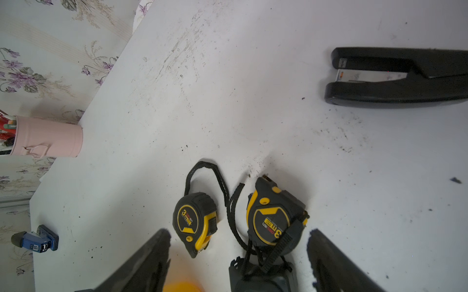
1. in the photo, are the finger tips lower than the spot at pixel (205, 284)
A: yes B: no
B
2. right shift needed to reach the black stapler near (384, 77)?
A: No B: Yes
B
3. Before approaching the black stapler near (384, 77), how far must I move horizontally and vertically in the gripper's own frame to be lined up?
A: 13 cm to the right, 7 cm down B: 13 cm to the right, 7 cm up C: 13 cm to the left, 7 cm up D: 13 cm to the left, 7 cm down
B
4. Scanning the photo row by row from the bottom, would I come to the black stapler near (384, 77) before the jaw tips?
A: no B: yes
A
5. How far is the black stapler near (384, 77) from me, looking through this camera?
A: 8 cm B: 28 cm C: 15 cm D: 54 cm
C
